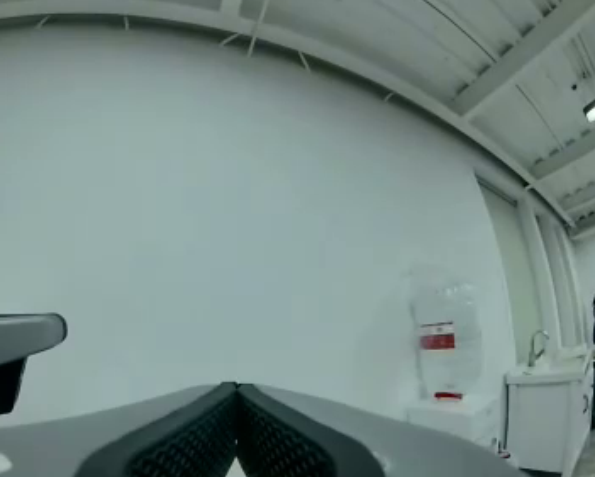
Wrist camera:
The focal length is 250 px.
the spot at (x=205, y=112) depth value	41.1 inches
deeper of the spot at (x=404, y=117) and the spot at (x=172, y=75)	the spot at (x=404, y=117)
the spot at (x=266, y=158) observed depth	42.5 inches
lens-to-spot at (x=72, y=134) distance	28.8 inches
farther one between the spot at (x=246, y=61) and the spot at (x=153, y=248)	the spot at (x=246, y=61)
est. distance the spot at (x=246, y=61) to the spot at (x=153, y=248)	48.2 inches
